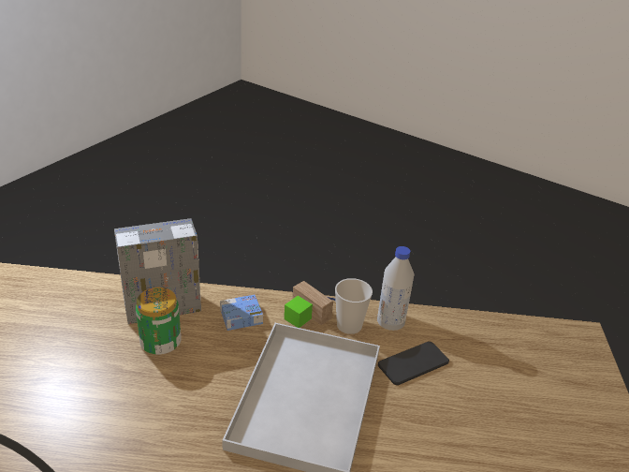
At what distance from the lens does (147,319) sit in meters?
1.291

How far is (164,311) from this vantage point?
4.230ft

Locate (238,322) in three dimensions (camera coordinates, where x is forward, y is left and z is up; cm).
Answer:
(141.8, 16.5, -18.8)

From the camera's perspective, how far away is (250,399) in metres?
1.266

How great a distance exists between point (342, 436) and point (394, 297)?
330 mm

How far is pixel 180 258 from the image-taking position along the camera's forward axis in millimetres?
1366

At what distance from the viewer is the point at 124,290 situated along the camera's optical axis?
1365mm

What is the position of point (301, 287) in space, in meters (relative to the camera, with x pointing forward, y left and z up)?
(1.475, 0.029, -0.115)

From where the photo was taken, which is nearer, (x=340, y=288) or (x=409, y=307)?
(x=340, y=288)

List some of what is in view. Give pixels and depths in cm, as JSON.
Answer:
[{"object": "bottle", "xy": [396, 291], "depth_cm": 139.2}, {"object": "block", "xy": [316, 301], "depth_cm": 143.8}, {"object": "cup", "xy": [349, 310], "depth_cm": 138.7}, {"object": "jar", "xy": [158, 320], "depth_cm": 129.2}]

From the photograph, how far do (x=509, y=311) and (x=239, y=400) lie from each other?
5.965 feet

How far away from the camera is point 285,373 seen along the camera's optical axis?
1327 mm

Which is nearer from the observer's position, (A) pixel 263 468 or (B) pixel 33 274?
(A) pixel 263 468

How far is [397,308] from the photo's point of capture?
1.418 m

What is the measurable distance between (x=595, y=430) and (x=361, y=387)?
0.453 metres

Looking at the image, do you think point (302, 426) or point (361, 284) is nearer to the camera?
point (302, 426)

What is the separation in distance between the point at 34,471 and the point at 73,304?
1.413ft

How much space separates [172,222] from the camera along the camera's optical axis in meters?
1.382
